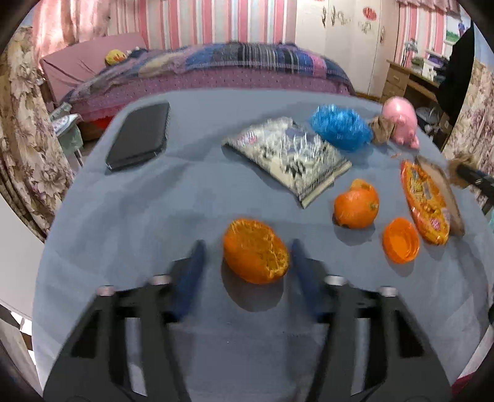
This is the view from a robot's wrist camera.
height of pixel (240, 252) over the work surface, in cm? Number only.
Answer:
2.5
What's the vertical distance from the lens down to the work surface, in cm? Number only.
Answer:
12.4
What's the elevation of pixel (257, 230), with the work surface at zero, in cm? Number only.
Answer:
2.6
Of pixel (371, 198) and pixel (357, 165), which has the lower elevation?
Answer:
pixel (357, 165)
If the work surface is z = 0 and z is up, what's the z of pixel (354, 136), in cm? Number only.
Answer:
2.3
